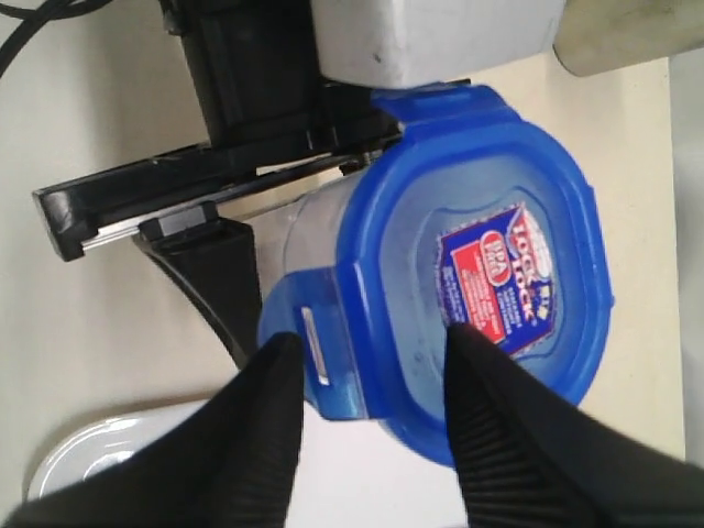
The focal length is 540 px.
how far between pixel (377, 201) and pixel (69, 380)
Give it in cm. -> 18.4 cm.
camera to pixel (233, 393) distance pls
Give it in cm. -> 8.7 cm.
Where along the depth axis is pixel (69, 380), counting from the camera (cm)? -> 22.8 cm.
Tell me the distance from the camera to pixel (377, 201). Give it in cm. -> 10.7 cm.
Okay, how far behind pixel (358, 122) does pixel (54, 273) sit (cm)? -> 7.3 cm.
